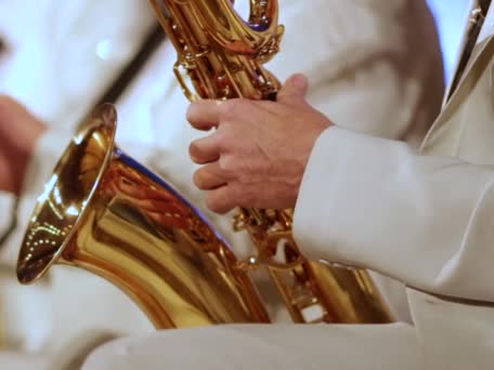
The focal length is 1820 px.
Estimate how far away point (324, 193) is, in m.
1.25
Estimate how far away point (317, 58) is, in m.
1.53
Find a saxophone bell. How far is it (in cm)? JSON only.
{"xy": [133, 236], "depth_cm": 143.0}
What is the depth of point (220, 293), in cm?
144.5
